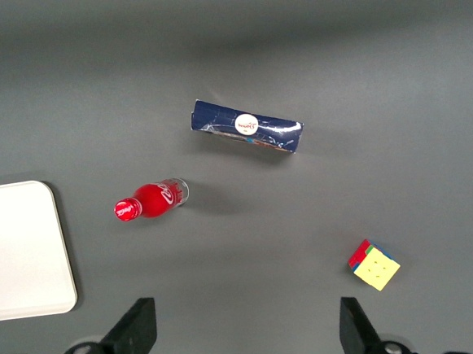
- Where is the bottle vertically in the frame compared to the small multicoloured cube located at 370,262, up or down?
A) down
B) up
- B
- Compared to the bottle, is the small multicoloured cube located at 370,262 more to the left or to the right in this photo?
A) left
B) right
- B
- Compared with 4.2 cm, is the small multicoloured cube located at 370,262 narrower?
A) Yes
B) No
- B
